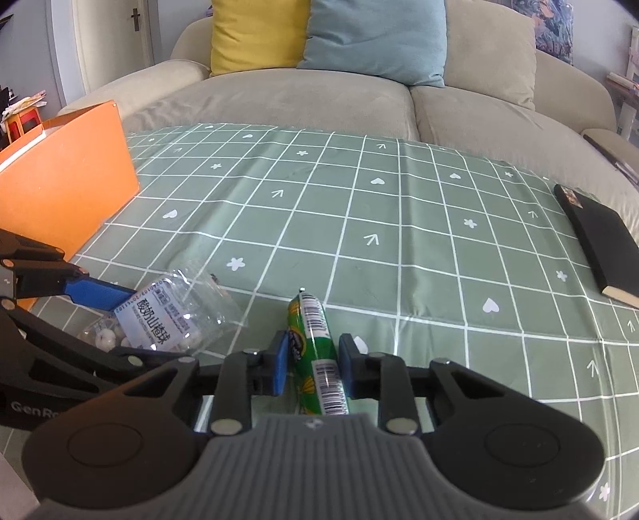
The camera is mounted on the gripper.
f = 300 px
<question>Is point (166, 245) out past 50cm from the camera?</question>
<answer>no</answer>
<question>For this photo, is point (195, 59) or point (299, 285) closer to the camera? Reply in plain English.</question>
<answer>The closer one is point (299, 285).</answer>
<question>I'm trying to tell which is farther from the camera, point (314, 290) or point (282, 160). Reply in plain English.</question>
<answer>Point (282, 160) is further.</answer>
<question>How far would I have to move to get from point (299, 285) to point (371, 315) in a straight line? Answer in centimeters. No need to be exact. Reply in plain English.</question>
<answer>That's roughly 5cm.</answer>
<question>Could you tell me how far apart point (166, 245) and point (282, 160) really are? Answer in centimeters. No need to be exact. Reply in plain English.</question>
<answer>Estimated: 17cm.</answer>
